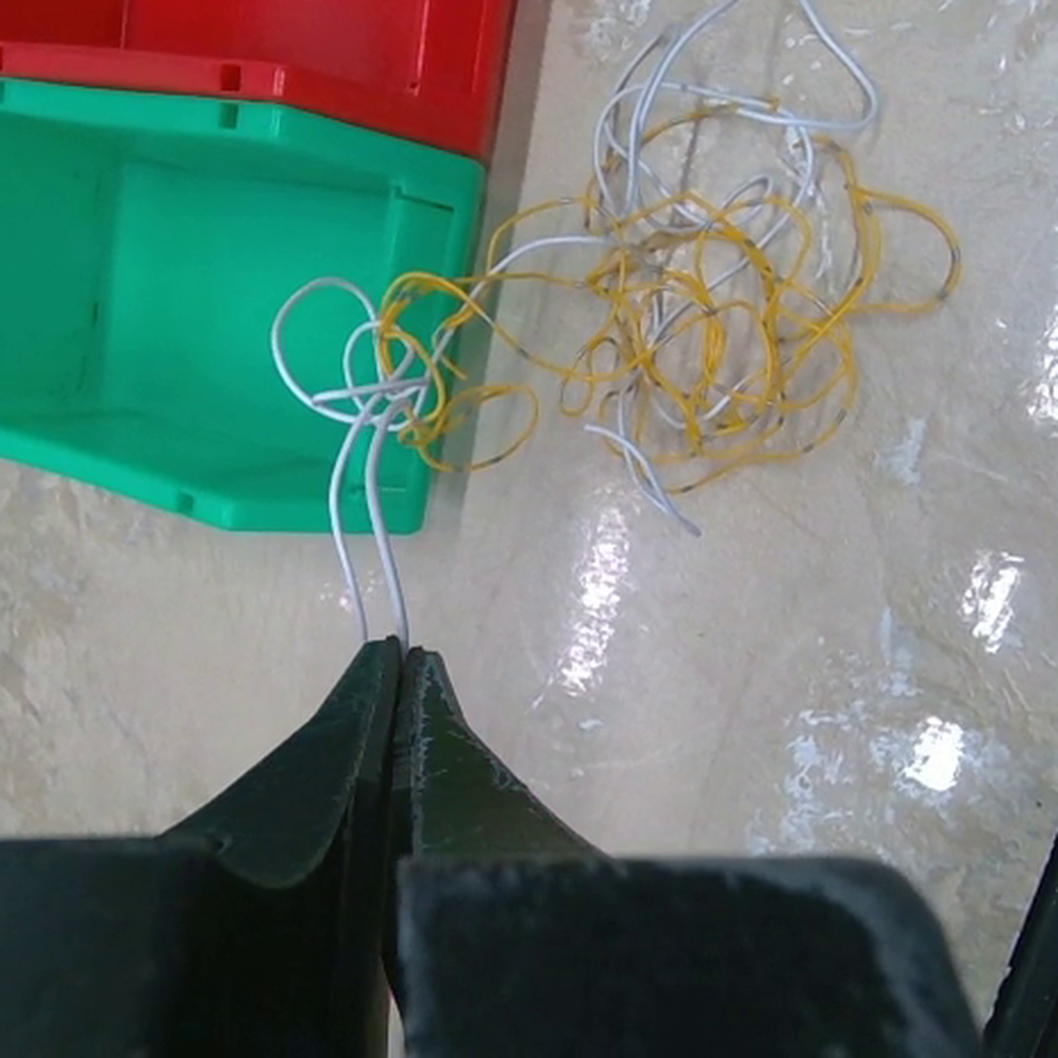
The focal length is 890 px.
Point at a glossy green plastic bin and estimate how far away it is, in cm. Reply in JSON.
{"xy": [114, 241], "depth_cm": 35.8}
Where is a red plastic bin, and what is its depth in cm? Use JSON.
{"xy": [387, 48], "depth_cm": 30.0}
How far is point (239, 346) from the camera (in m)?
0.344
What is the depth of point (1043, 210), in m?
0.239
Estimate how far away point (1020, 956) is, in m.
0.268
